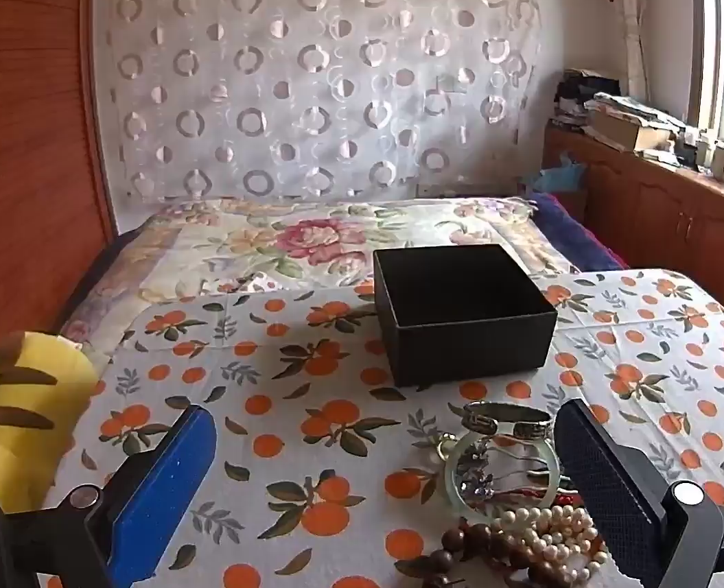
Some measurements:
Operator: Depth estimate for the floral cover seen at <330, 232>, please.
Robot: About 1.267 metres from the camera.
Operator: At what distance from the camera does the cluttered wooden cabinet seen at <694, 206> appear?
Robot: Around 1.168 metres.
Operator: Any idea how far the orange-print tablecloth seen at <276, 507> is from the cluttered wooden cabinet seen at <694, 206>?
Robot: Around 1.635 metres, point to point.
